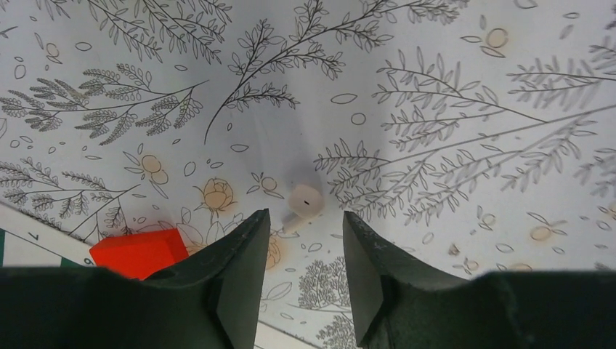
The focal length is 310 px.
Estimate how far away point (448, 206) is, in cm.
15.3
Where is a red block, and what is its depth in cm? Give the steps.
Pixel: (135, 254)
Endpoints: (95, 262), (186, 250)
Size in the image = √((186 - 95)² + (262 - 250)²) = 92 px
True size ≈ 5.2 cm
Depth = focal length · true size / size in the image = 310 · 5.2 / 92 = 17.5 cm
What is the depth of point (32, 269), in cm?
3.4
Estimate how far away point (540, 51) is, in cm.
12.2
